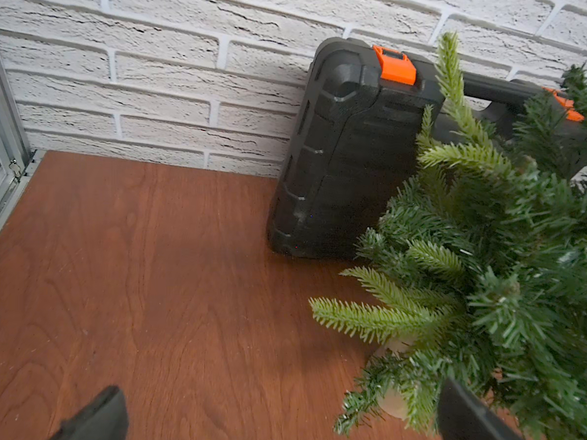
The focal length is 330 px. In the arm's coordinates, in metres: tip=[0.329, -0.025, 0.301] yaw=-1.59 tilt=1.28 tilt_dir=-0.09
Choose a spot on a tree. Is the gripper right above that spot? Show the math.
Tree: pixel (522, 271)
Going straight down, the gripper lands: below the image
Error right in the image ~ 0.182 m
Error up in the image ~ 0.104 m
Image right, in the arm's axes = (cos(yaw), sin(yaw)) = (cos(-1.59), sin(-1.59)) = (-0.019, -1.000)
Image up, in the arm's axes = (-sin(yaw), cos(yaw)) = (1.000, -0.019)
Move = error right * image right + error up * image up = 0.182 * (-0.019, -1.000) + 0.104 * (1.000, -0.019) = (0.101, -0.184) m
New position = tip + move = (0.329, -0.025) + (0.101, -0.184) = (0.430, -0.209) m
Length of the move = sqrt(0.101**2 + (-0.184)**2) = 0.210 m
Lined up (within 0.02 m)? 0.210 >= 0.02, so no
